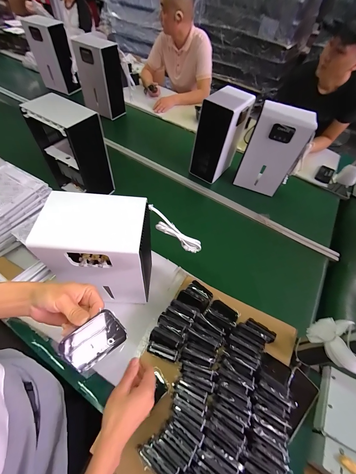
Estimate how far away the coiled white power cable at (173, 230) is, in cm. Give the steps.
Edges: (148, 207), (201, 249)
Physical size ≈ 17.4 cm
Size in pixels = sqrt((201 - 148)^2 + (249 - 207)^2) = 68 px
Focal length ≈ 200 px
Distance from the camera = focal length * physical size / size in pixels = 200 * 17.4 / 68 = 51.2 cm
